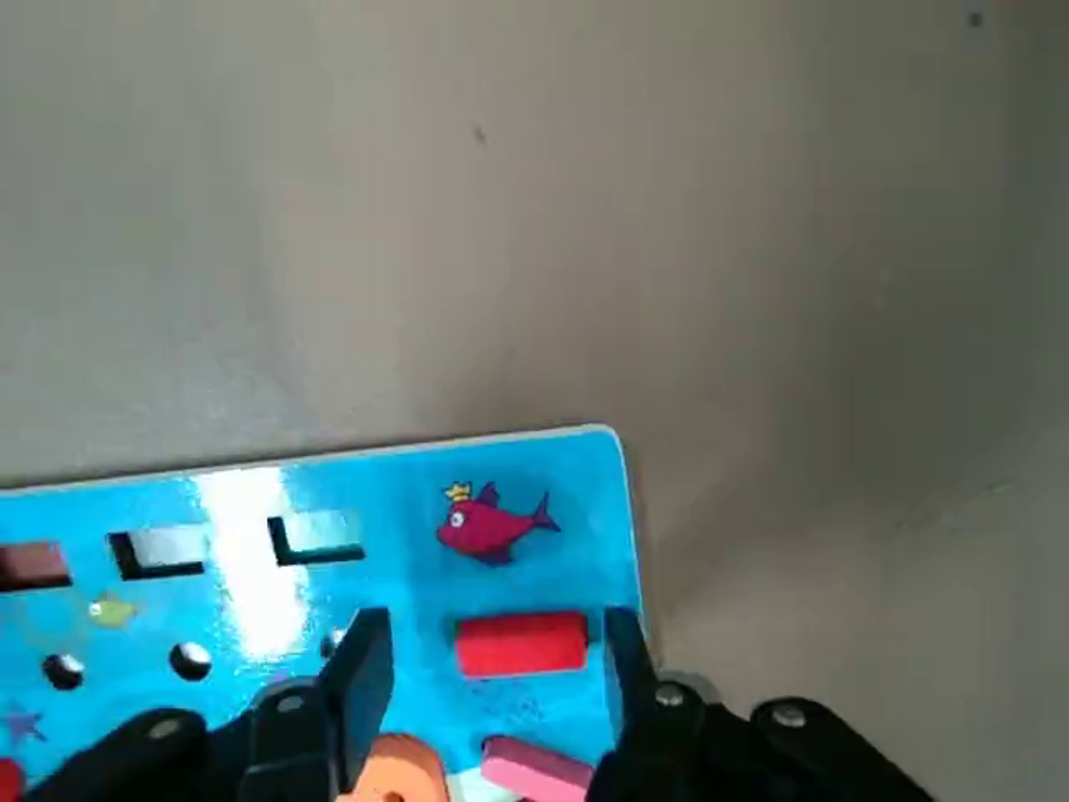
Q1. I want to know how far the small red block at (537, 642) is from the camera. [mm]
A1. It's 161 mm away.

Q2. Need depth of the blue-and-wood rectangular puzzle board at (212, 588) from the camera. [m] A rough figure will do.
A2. Estimated at 0.17 m.

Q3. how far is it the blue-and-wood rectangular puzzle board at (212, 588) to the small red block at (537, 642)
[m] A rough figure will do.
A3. Somewhere around 0.09 m.

